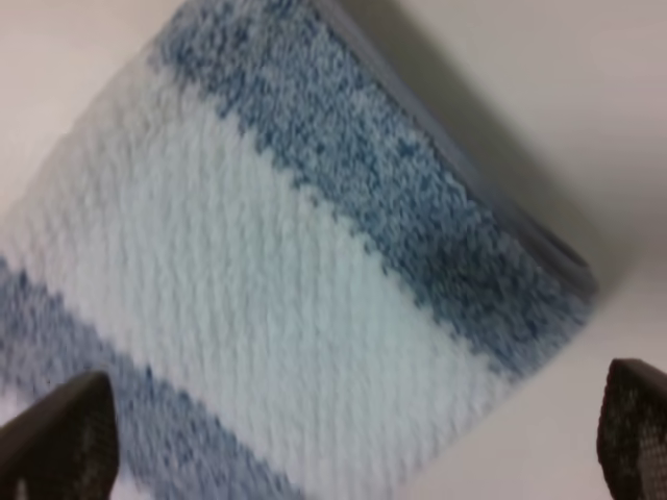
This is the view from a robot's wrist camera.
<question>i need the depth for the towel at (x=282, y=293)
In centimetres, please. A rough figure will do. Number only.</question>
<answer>22</answer>
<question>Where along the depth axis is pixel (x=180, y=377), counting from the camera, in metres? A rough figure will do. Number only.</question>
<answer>0.24</answer>
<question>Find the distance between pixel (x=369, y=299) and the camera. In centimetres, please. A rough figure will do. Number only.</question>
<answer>22</answer>
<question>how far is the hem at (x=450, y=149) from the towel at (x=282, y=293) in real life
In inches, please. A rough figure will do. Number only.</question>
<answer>3</answer>
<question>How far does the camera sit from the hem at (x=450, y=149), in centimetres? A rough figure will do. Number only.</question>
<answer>20</answer>
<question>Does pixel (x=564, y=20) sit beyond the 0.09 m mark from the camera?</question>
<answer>yes</answer>
